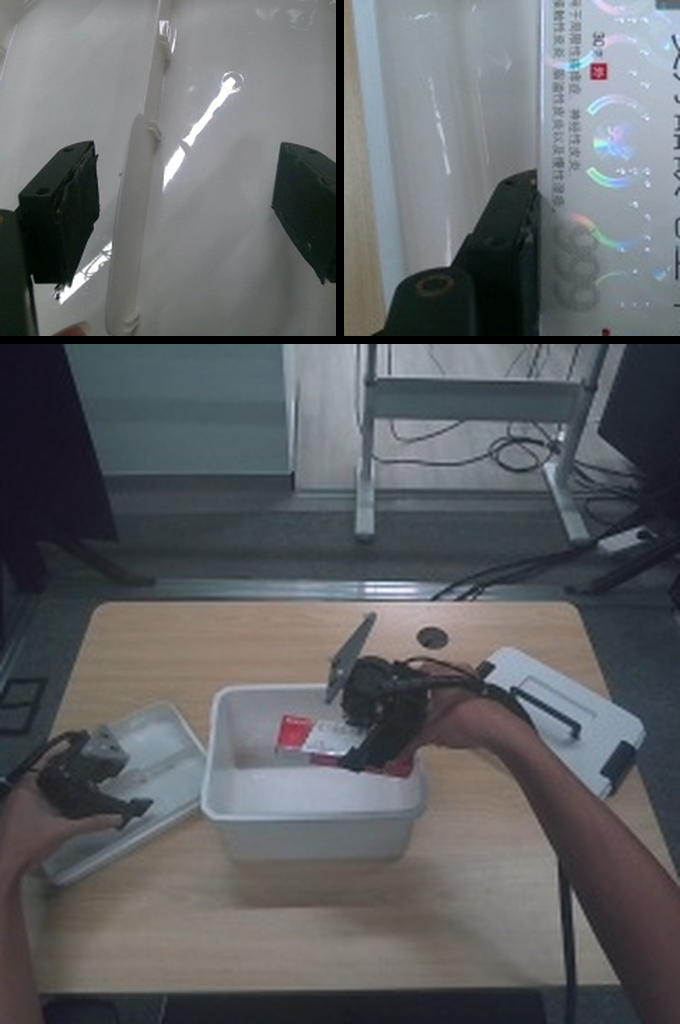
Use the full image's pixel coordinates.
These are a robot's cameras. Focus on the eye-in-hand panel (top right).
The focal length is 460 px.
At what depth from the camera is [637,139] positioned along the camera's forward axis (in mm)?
88

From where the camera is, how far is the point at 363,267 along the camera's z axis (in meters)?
0.269

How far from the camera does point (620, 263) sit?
86 mm

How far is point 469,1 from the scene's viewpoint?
0.917ft

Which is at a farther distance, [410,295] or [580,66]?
[580,66]

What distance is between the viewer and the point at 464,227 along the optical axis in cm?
26.5

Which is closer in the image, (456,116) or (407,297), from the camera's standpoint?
(407,297)

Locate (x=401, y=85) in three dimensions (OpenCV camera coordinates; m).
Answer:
(-0.063, -0.049, 0.284)

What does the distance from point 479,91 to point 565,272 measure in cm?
20.1

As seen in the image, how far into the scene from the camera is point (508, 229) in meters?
0.078

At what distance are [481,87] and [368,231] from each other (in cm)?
10.4

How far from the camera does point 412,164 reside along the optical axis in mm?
275

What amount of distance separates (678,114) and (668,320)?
0.132 feet

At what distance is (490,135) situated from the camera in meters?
0.271

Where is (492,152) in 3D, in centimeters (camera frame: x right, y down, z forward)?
(-1.0, -0.9, 27.0)

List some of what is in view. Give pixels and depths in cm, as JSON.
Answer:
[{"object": "red-and-white carton", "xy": [637, 139], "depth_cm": 8.8}]

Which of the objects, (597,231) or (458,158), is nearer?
(597,231)
